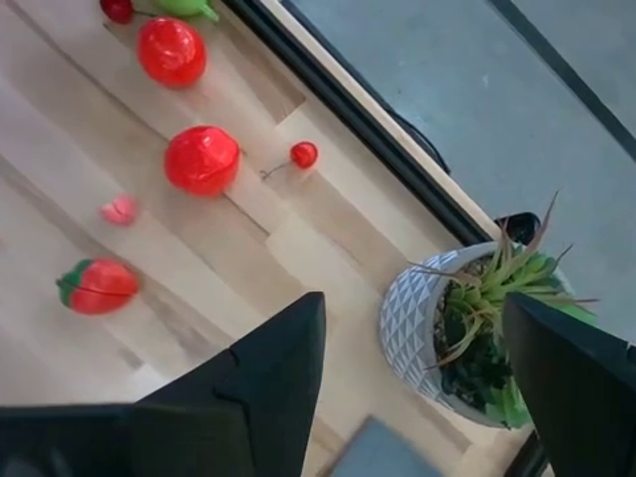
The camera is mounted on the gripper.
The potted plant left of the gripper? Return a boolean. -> False
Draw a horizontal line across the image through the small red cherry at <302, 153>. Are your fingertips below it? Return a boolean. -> True.
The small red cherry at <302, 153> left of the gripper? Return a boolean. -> True
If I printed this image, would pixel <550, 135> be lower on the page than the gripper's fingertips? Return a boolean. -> False.
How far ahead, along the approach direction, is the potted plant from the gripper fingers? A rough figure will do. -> About 17 cm along the axis.
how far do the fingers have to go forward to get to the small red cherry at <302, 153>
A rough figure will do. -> 30 cm forward.
